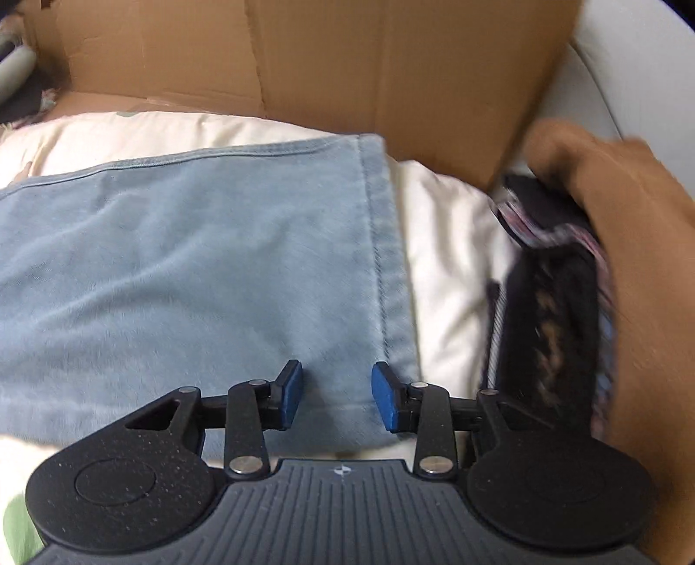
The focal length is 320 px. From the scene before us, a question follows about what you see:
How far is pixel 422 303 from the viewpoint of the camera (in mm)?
188

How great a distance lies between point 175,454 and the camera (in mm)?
58

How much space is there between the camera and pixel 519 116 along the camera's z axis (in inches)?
7.75

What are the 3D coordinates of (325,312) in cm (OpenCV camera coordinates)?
(-1.4, 0.6, 18.4)

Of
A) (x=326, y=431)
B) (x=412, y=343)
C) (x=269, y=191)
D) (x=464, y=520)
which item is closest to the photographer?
(x=464, y=520)

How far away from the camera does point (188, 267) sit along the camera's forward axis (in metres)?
0.187

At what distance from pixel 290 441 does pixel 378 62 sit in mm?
270

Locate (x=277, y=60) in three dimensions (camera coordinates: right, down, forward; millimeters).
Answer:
(-67, -225, 233)

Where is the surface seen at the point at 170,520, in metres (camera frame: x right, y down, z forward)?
(-0.031, 0.038, 0.040)

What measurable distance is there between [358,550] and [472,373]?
0.145 metres

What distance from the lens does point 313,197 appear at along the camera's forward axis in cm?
21.7

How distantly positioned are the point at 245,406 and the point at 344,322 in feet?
0.328

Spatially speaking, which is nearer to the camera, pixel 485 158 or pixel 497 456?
pixel 497 456

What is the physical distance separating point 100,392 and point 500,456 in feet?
0.687

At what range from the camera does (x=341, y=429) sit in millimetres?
147

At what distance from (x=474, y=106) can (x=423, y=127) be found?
0.052 meters

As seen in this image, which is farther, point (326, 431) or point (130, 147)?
point (130, 147)

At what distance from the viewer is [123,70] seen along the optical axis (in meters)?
0.276

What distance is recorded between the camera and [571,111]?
0.194 meters

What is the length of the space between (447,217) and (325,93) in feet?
0.538

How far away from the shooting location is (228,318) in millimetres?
164

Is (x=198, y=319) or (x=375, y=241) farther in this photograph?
(x=375, y=241)

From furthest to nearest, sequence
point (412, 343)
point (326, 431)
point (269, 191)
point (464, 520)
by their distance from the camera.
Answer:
point (269, 191), point (412, 343), point (326, 431), point (464, 520)
